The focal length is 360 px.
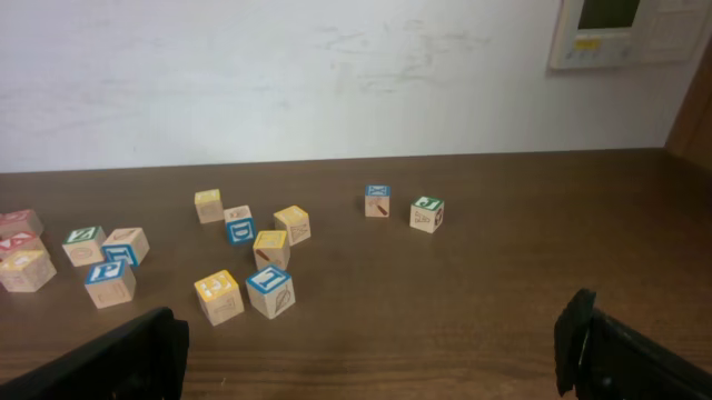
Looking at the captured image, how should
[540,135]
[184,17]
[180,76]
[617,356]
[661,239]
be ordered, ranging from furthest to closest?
1. [540,135]
2. [180,76]
3. [184,17]
4. [661,239]
5. [617,356]

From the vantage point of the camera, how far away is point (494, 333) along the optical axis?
0.308 metres

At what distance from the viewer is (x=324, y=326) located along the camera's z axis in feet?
1.051

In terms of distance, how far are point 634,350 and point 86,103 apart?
73.4 centimetres

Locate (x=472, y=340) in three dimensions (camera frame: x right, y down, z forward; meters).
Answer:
(0.101, 0.120, 0.303)

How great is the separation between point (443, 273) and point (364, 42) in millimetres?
378

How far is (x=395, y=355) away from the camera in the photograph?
29.2 cm

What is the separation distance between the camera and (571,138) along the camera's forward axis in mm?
660

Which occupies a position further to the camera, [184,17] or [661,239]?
[184,17]

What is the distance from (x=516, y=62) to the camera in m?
0.587

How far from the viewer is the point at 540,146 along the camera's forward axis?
2.184 feet

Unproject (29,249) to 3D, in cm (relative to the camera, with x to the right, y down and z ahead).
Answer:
(-35.5, 5.6, 39.2)

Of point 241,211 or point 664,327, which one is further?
point 241,211

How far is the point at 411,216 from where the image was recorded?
0.478 metres

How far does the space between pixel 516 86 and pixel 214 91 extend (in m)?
0.503

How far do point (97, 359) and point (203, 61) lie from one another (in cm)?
58.3

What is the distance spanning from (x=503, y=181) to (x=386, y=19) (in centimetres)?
30.7

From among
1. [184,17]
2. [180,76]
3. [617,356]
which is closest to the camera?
[617,356]

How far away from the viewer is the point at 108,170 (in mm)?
633

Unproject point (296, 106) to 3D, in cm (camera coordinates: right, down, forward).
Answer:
(-9.4, -15.5, 60.4)

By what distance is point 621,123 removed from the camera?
2.138 ft

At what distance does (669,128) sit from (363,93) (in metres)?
0.572

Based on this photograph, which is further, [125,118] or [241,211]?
[125,118]
